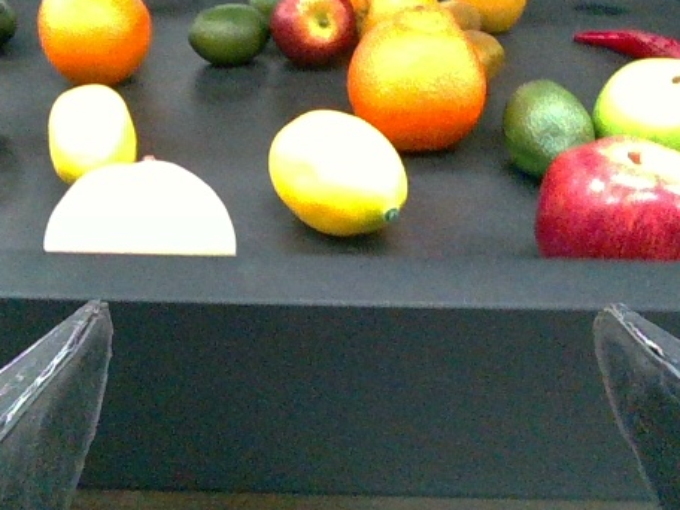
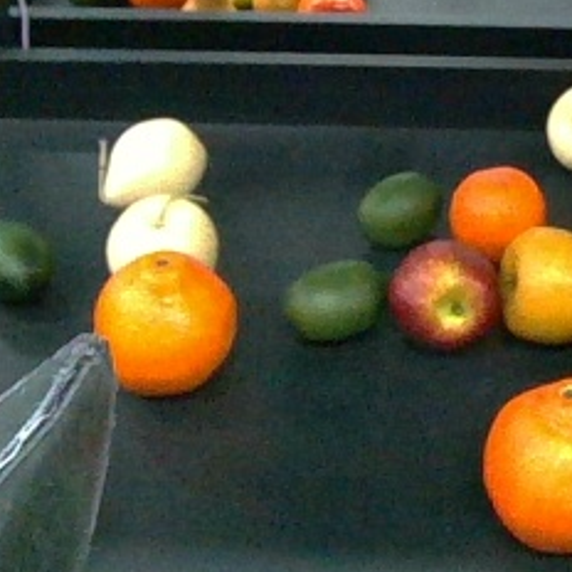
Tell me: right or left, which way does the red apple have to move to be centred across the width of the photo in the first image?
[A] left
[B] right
A
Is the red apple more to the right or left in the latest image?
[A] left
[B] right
B
